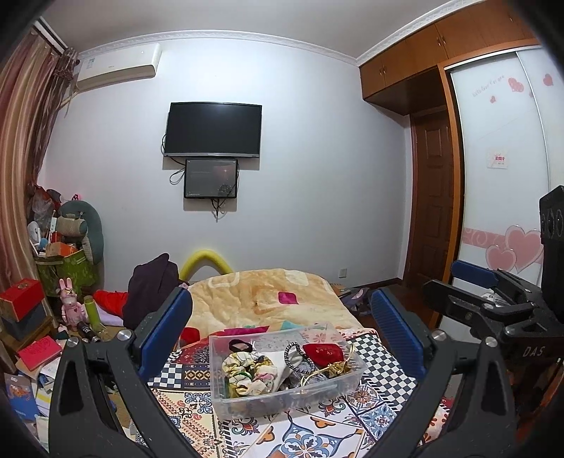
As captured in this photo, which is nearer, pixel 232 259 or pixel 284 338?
pixel 284 338

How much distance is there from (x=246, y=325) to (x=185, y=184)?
111.7 centimetres

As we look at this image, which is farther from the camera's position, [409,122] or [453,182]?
[409,122]

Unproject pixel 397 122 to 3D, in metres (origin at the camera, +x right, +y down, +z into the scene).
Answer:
(1.323, -1.212, 2.037)

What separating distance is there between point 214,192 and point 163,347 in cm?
152.2

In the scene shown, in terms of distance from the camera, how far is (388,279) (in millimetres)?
2308

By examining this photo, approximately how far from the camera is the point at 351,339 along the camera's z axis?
1.526 feet

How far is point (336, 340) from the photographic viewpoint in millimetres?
392

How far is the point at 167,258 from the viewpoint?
3.341 ft

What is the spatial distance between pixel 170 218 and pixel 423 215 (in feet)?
7.986

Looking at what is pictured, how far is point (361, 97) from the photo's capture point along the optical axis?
6.071ft

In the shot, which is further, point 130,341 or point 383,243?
point 383,243

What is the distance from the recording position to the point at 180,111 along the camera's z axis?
132.6cm

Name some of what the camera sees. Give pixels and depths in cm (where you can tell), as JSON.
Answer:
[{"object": "clear plastic bin", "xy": [282, 395]}, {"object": "yellow blanket", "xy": [268, 299], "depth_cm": 87.6}, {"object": "red pouch", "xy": [324, 352], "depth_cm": 33.5}]

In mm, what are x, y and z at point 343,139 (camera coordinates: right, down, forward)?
(570, -815, 1844)

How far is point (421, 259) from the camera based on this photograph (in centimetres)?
201.9

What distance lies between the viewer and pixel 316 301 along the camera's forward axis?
0.921 metres

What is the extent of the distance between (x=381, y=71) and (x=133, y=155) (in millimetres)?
2307
